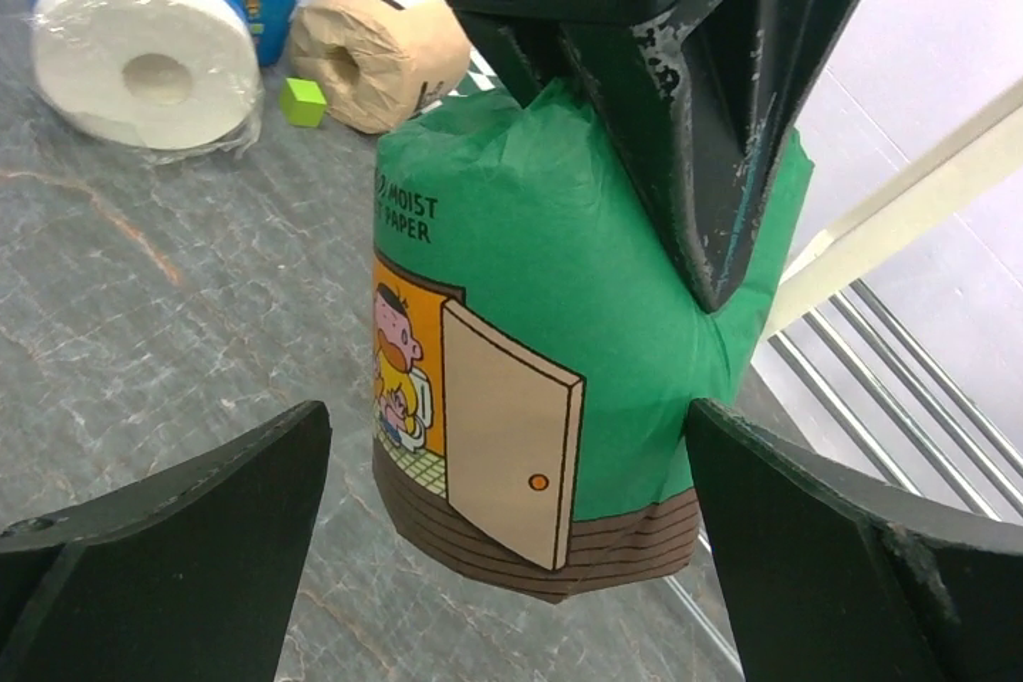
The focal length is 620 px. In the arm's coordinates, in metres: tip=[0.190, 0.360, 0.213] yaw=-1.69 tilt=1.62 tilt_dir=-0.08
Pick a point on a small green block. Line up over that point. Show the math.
Small green block: pixel (304, 105)
Going straight down, the gripper lands at: (508, 413)
Offset right in the image ~ -0.080 m
Offset up in the image ~ 0.360 m
Image right, in the arm's axes = (cos(yaw), sin(yaw)) = (cos(-1.69), sin(-1.69)) = (-0.119, -0.993)
Image up, in the arm's axes = (-sin(yaw), cos(yaw)) = (0.993, -0.119)
Move = offset right * image right + offset up * image up = -0.080 * (-0.119, -0.993) + 0.360 * (0.993, -0.119) = (0.367, 0.037) m
New position = tip + move = (0.190, 0.360) + (0.367, 0.037) = (0.557, 0.397) m
Length of the move = sqrt(0.367**2 + 0.037**2) = 0.369 m
Lined up already (within 0.02 m)? 0.369 >= 0.02, so no
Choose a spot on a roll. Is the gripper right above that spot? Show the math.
Roll: pixel (380, 50)
Going straight down, the gripper lands at: (508, 413)
Offset right in the image ~ -0.048 m
Offset up in the image ~ 0.379 m
Image right, in the arm's axes = (cos(yaw), sin(yaw)) = (cos(-1.69), sin(-1.69)) = (-0.119, -0.993)
Image up, in the arm's axes = (-sin(yaw), cos(yaw)) = (0.993, -0.119)
Move = offset right * image right + offset up * image up = -0.048 * (-0.119, -0.993) + 0.379 * (0.993, -0.119) = (0.382, 0.003) m
New position = tip + move = (0.190, 0.360) + (0.382, 0.003) = (0.572, 0.363) m
Length of the move = sqrt(0.382**2 + 0.003**2) = 0.382 m
Lined up (within 0.02 m)? 0.382 >= 0.02, so no
